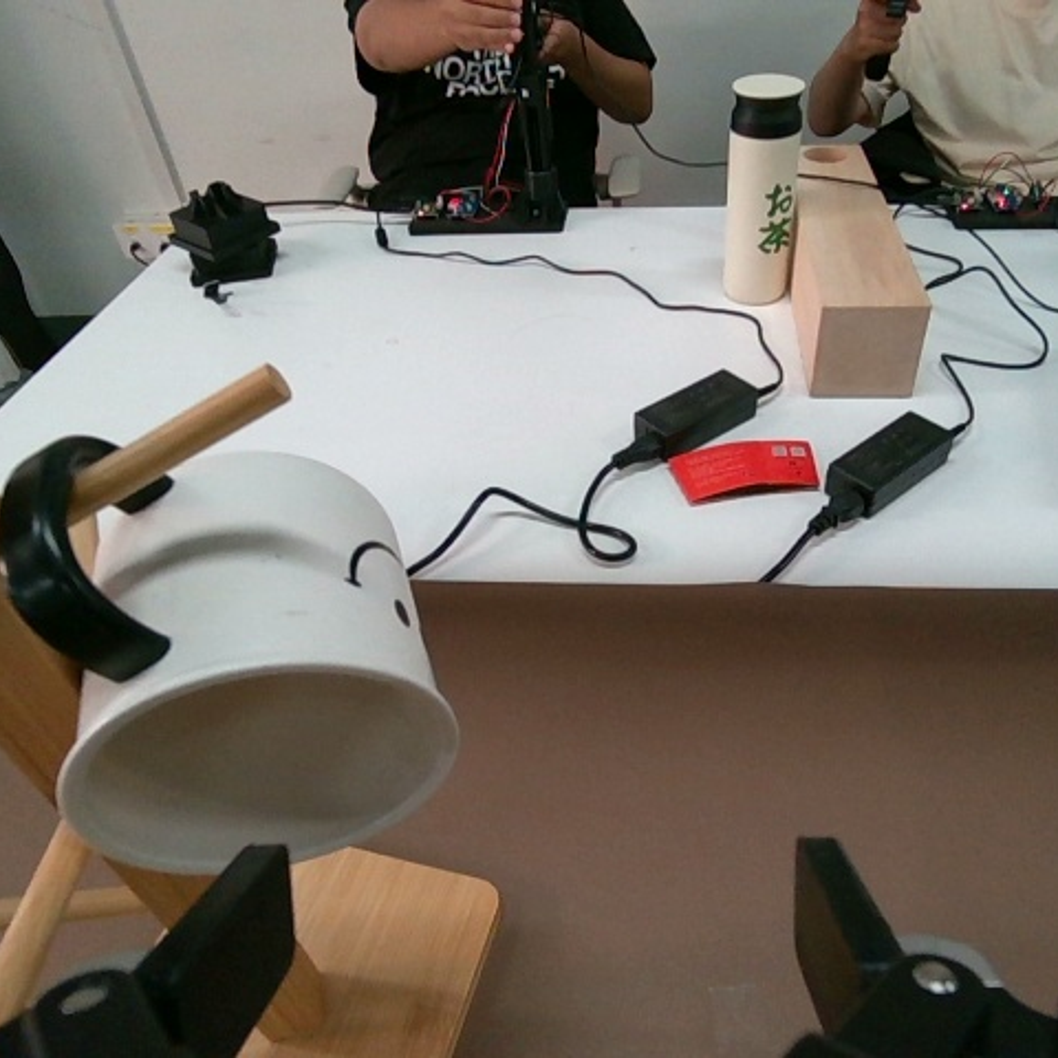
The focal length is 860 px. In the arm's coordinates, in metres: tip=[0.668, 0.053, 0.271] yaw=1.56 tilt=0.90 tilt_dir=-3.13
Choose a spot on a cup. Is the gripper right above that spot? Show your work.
Cup: at (243, 662)
Going straight down, the gripper lands: below the picture
Gap right in the picture ≈ -0.068 m
Gap up in the picture ≈ 0.042 m
Picture right, in the arm's axes = (cos(yaw), sin(yaw)) = (cos(1.56), sin(1.56)) = (0.011, 1.000)
Picture up, in the arm's axes = (-sin(yaw), cos(yaw)) = (-1.000, 0.011)
Move = gap right × picture right + gap up × picture up = -0.068 × (0.011, 1.000) + 0.042 × (-1.000, 0.011) = (-0.043, -0.068) m
Goal = tip + move = (0.668, 0.053) + (-0.043, -0.068) = (0.625, -0.015) m
Length of the move = √((-0.043)² + (-0.068)²) = 0.080 m
Lined up (within 0.02 m)? 0.080 ≥ 0.02, so no
